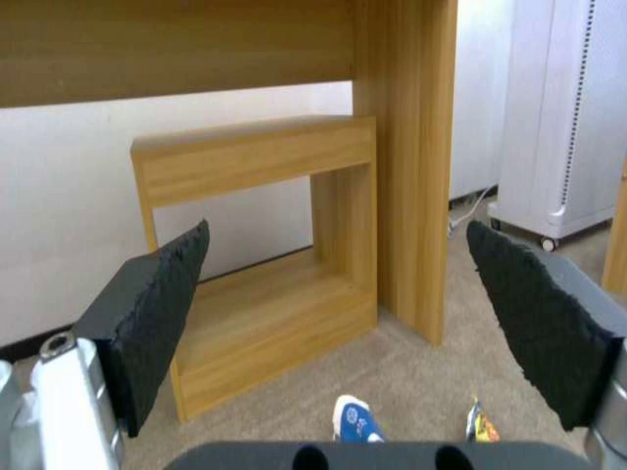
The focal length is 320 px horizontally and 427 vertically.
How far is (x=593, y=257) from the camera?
117.9cm

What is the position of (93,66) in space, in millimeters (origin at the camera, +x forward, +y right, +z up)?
(699, -491, 278)

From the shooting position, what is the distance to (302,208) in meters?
1.309

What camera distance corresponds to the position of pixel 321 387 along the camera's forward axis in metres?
0.778

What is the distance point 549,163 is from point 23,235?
1.798m

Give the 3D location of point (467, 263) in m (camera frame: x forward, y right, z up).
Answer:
(1.232, 0.603, -0.089)

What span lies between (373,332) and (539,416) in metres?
0.416

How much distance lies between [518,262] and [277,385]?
2.539 ft

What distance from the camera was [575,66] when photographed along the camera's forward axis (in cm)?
108.2

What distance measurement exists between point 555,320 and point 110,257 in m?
1.197

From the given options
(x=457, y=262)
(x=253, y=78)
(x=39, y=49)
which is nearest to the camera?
(x=39, y=49)

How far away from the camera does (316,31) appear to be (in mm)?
909

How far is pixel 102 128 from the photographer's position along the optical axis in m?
0.955

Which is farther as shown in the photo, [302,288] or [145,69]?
[302,288]

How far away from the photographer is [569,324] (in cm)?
7.7

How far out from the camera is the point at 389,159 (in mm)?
894

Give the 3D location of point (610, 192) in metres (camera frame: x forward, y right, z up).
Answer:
(1.339, 1.276, 0.129)

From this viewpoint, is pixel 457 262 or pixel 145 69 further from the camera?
pixel 457 262

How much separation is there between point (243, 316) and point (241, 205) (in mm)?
399

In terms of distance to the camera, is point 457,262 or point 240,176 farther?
point 457,262

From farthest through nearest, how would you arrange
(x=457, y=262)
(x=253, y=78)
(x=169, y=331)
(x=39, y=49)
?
(x=457, y=262) → (x=253, y=78) → (x=39, y=49) → (x=169, y=331)

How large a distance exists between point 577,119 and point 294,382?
1199 millimetres

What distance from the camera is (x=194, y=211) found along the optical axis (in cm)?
111.8
